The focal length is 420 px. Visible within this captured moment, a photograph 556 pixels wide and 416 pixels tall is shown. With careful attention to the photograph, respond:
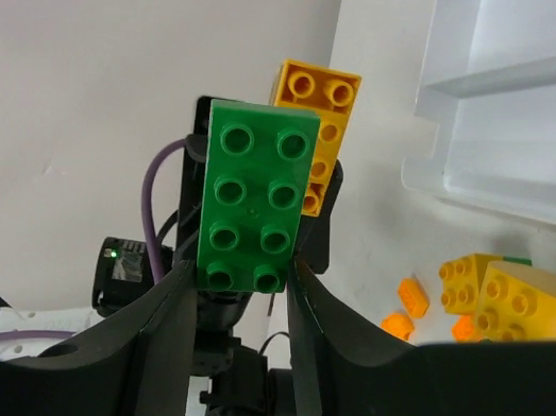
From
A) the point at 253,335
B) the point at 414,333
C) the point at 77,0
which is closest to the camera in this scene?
the point at 414,333

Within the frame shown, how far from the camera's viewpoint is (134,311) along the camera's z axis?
0.094 m

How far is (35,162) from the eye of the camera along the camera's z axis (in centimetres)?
67.9

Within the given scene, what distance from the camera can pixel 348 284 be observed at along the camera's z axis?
0.497 metres

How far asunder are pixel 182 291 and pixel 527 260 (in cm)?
21.6

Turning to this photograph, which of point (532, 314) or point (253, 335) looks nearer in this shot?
point (532, 314)

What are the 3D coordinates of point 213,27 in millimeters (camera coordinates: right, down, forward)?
(-109, -305, 702)

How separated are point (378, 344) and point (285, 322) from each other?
0.677 m

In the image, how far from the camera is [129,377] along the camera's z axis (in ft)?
0.222

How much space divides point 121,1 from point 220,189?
676 millimetres

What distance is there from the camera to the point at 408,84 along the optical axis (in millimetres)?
418

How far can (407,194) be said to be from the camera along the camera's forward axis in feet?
1.286

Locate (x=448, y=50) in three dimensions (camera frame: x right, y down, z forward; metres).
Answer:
(0.128, -0.119, 0.322)

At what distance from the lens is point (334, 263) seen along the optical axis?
1.799ft

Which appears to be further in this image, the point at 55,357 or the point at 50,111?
the point at 50,111

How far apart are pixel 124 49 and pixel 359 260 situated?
0.512 metres

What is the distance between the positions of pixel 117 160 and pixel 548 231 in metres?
0.644

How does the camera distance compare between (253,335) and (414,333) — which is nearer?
(414,333)

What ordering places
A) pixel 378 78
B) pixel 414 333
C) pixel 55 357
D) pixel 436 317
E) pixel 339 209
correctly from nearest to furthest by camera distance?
pixel 55 357 → pixel 436 317 → pixel 414 333 → pixel 378 78 → pixel 339 209

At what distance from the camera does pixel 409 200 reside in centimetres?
38.8

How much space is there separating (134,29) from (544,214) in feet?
2.144

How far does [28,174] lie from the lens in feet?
2.230

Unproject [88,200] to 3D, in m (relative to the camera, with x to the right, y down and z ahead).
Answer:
(-0.328, -0.014, 0.712)
